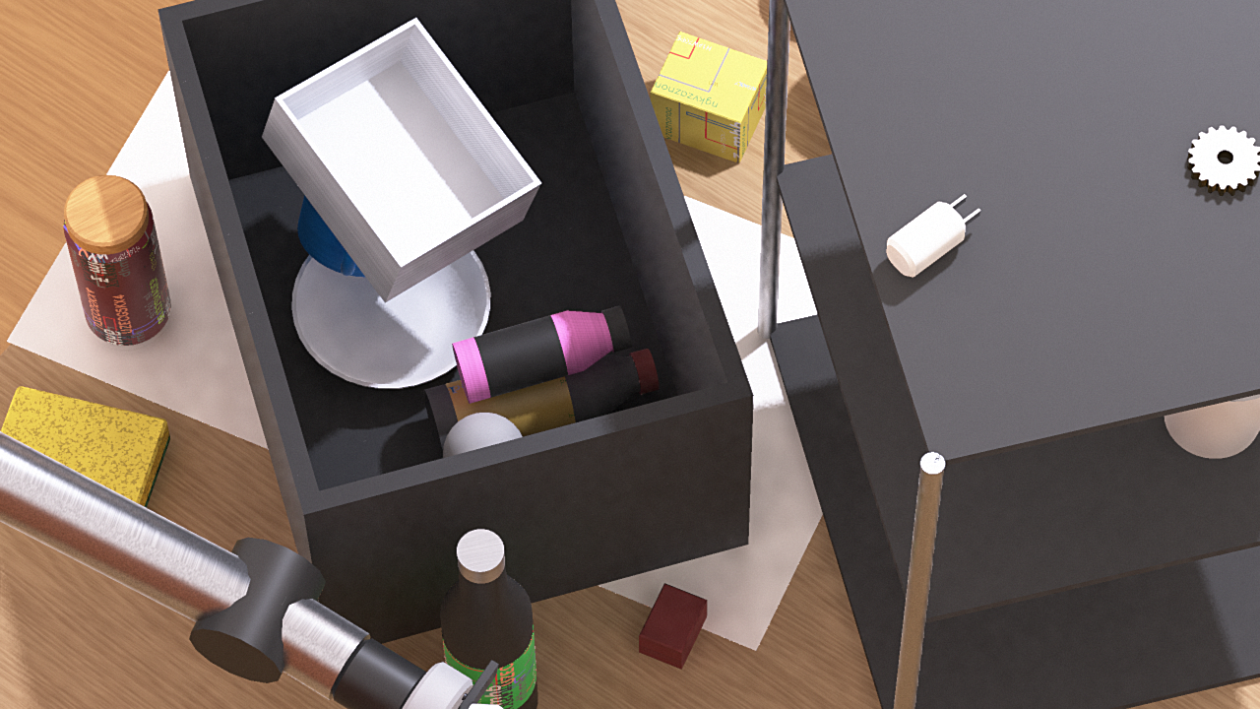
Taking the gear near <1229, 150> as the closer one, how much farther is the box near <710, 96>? 49 centimetres
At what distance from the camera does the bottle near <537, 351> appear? 293 centimetres
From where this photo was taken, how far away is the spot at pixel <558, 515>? 284 centimetres
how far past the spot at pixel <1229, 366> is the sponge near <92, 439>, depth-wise 45 centimetres
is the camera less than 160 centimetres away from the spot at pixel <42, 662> no
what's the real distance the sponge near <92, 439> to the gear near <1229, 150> 85 centimetres
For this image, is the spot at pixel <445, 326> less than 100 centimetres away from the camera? no
